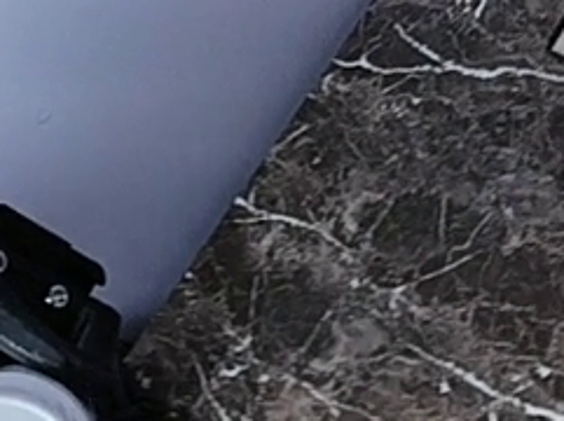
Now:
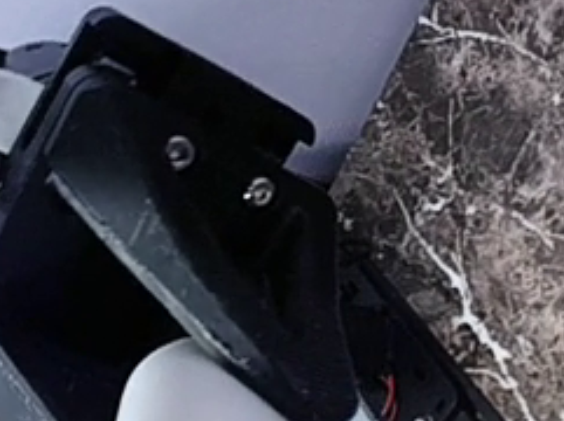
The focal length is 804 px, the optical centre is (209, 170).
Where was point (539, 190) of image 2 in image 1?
[330, 364]
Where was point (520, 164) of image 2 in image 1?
[315, 340]
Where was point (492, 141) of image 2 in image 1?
[290, 317]
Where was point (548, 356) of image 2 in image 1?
out of view
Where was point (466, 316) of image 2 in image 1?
out of view
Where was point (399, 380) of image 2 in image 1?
out of view
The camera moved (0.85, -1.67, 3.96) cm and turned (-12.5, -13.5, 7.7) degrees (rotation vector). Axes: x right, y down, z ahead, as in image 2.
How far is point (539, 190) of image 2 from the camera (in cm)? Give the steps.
Match in image 1: (330, 364)
Lens distortion: too large to triangulate
Depth by eye: about 51.8 cm
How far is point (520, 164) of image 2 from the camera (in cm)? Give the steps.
Match in image 1: (315, 340)
Lens distortion: too large to triangulate
Depth by eye: about 54.0 cm
